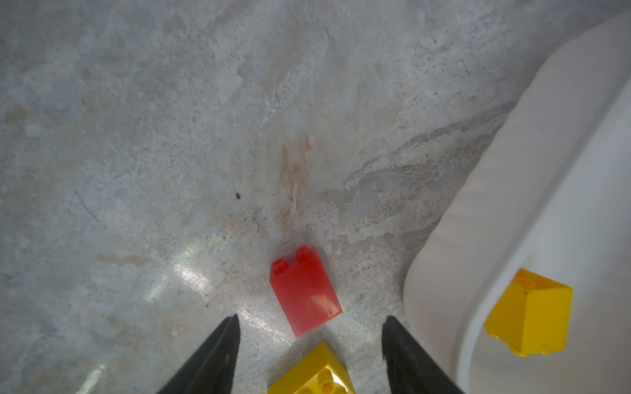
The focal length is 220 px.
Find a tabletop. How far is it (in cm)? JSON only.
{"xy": [171, 136], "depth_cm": 12.6}
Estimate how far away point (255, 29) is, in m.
0.126
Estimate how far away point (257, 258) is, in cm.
14.0
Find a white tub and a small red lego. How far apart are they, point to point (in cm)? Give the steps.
White tub: pixel (512, 204), depth ~ 10.0 cm
Small red lego: pixel (304, 293), depth ~ 13.0 cm
Offset across the image ~ 10.7 cm
Depth offset = 13.0 - 10.0 = 3.0 cm
Total distance = sqrt(offset across the image**2 + depth offset**2) = sqrt(10.7**2 + 3.0**2) = 11.1 cm
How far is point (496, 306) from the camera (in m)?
0.148
